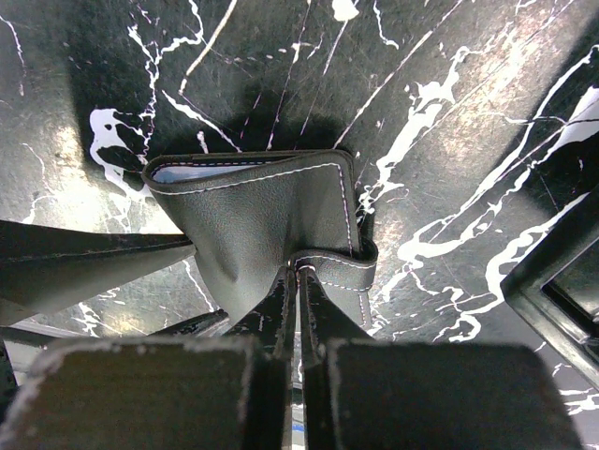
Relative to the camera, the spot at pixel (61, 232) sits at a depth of 12cm.
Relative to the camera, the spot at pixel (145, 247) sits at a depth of 14cm.
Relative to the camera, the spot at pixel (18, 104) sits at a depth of 13cm.
